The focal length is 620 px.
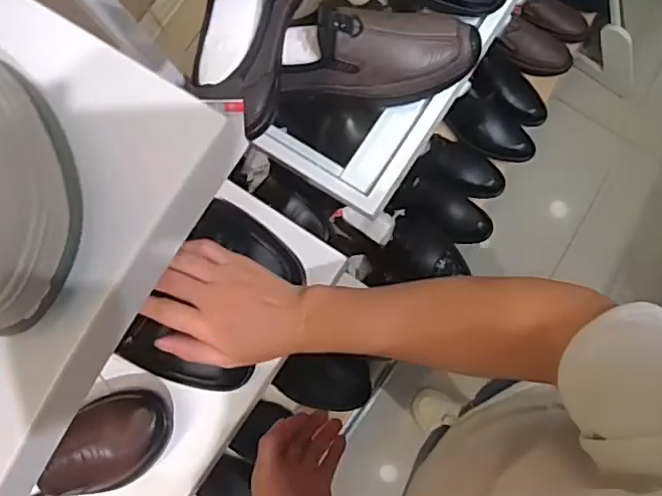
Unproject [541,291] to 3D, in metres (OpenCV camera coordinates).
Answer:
(0.142, 0.030, 0.403)

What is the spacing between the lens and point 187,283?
47.5 cm

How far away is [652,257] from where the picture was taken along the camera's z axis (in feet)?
4.479

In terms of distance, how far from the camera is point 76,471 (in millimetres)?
565

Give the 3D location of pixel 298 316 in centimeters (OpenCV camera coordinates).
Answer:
(-2.6, 5.5, 50.1)

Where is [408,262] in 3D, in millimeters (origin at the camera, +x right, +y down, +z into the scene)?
(139, 27, 1103)

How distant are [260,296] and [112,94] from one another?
0.265 meters

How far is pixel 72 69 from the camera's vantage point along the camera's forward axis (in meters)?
0.255

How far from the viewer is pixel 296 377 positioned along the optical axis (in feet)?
3.161

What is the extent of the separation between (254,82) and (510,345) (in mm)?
304

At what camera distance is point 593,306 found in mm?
386

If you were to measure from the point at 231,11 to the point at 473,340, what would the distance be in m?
0.347

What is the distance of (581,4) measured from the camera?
3.794 ft

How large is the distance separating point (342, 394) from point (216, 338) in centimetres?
58.9

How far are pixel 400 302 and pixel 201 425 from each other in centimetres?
28.2

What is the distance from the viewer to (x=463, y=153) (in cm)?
112.9

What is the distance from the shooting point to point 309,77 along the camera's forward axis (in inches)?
23.66
